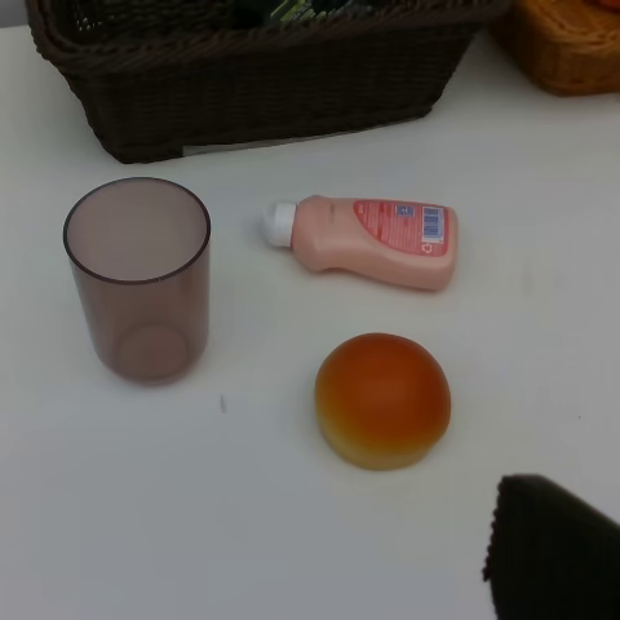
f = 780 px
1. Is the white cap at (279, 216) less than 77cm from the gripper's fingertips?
Yes
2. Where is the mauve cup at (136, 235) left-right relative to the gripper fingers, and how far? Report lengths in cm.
4.0cm left to line up with the mauve cup at (136, 235).
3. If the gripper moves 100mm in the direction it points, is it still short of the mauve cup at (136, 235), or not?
Yes
